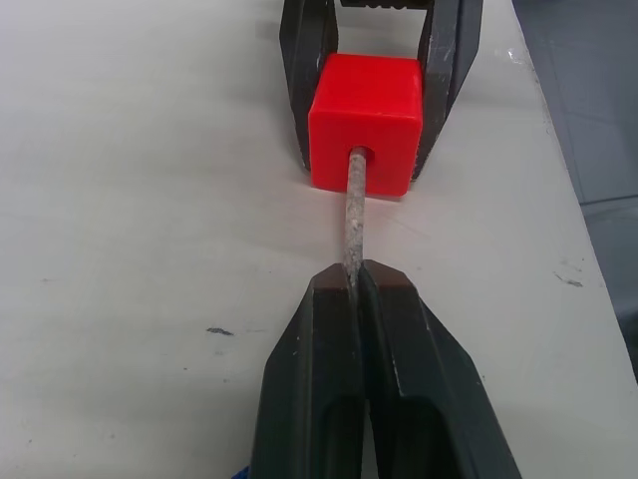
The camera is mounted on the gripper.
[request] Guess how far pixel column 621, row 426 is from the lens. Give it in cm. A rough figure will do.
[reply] Estimated at 9 centimetres.
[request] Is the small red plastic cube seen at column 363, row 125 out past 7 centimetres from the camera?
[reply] Yes
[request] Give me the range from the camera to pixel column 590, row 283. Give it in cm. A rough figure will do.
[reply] Roughly 10 centimetres.
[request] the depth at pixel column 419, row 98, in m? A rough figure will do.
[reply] The depth is 0.10 metres.
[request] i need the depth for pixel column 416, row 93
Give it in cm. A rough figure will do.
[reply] About 10 centimetres from the camera.
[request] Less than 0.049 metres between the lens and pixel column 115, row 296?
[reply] No
